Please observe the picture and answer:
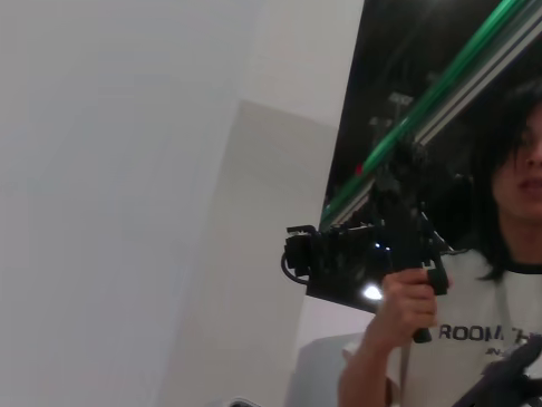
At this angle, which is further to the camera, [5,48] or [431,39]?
[431,39]

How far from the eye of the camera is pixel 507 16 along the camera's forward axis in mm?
3272

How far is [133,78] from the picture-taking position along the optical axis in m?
0.898

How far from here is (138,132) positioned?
0.874 m

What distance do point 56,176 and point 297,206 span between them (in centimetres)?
135.6

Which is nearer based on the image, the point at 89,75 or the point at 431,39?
the point at 89,75

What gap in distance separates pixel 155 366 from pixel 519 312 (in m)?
0.541

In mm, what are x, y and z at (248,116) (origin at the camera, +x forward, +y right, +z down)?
(2224, -75, -287)

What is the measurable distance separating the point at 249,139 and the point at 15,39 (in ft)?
4.451

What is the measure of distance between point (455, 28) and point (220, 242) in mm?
3045

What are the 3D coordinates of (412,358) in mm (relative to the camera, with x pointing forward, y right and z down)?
(1068, 215, 237)

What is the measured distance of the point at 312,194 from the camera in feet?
7.083

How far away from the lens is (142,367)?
77.9 centimetres

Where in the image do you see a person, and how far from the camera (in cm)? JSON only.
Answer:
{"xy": [511, 280], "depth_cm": 104.3}

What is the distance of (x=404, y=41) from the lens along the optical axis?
15.814 ft

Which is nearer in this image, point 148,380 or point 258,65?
point 148,380

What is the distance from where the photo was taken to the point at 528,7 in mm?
3153

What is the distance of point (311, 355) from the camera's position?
353.9cm
